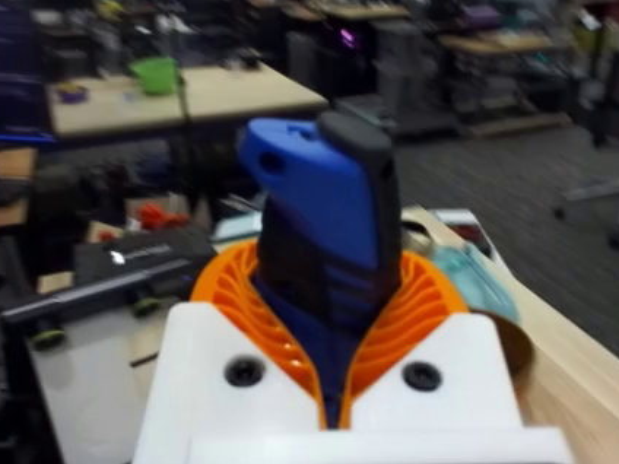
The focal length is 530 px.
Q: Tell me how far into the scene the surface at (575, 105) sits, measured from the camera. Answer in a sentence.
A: The distance between the lens and the surface at (575, 105) is 458 cm.
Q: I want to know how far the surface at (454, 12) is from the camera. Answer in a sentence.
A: As far as I can tell, the surface at (454, 12) is 461 cm from the camera.
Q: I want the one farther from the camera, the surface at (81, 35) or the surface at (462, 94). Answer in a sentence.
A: Ranking the surface at (81, 35) and the surface at (462, 94) by depth, the farther comes out as the surface at (81, 35).
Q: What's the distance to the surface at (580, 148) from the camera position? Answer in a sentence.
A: The surface at (580, 148) has a depth from the camera of 434 cm.
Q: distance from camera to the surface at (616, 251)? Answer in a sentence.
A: In camera coordinates, the surface at (616, 251) has a depth of 281 cm.
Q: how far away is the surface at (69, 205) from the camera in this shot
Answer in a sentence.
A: The surface at (69, 205) has a depth from the camera of 271 cm.
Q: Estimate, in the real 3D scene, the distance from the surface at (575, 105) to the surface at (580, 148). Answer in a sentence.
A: The surface at (580, 148) lies at a distance from the surface at (575, 105) of about 48 cm.
